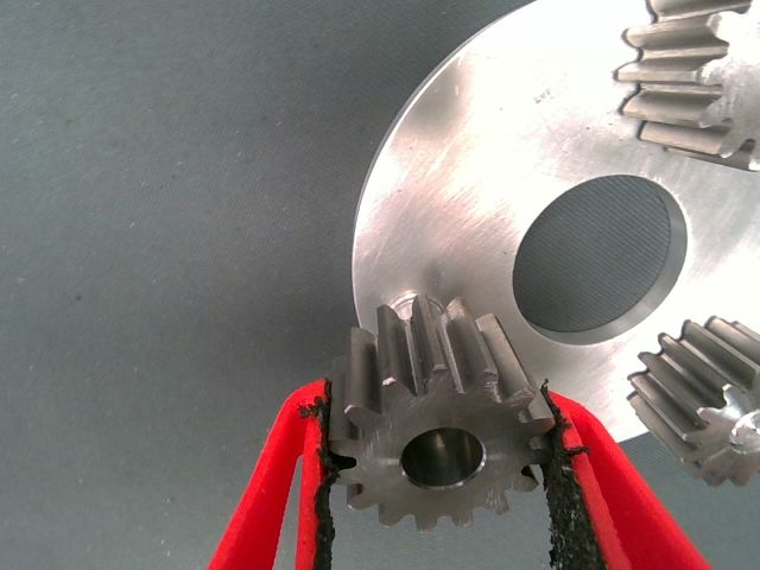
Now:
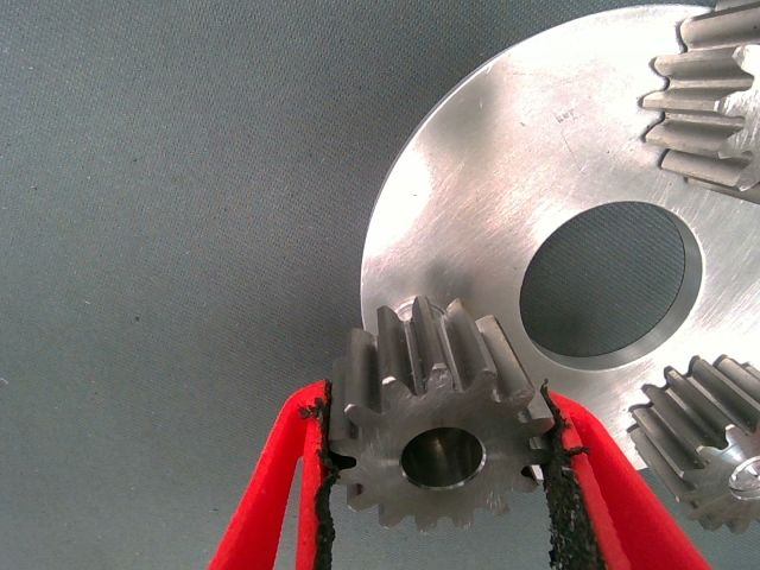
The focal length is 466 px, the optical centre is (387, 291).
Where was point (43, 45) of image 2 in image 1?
out of view
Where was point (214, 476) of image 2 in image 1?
[170, 464]
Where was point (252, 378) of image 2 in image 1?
[208, 359]
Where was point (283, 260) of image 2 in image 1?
[237, 232]
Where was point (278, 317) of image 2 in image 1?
[234, 294]
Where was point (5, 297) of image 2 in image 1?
out of view
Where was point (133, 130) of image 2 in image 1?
[65, 86]
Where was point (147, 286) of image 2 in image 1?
[89, 262]
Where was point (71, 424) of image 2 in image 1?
[8, 414]
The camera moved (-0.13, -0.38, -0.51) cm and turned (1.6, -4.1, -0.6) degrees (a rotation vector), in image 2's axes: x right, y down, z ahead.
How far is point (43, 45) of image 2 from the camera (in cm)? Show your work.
In image 1: out of view, so can't triangulate
Estimated depth ≈ 10.9 cm
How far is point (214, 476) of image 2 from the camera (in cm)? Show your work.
In image 1: (170, 464)
Lens distortion: small
Without the rotation = (170, 464) rotated by (-1.6, 4.1, 0.6) degrees = (205, 471)
Shift in x = 205 - 214 = -9 px, too small to triangulate
Estimated depth ≈ 16.4 cm
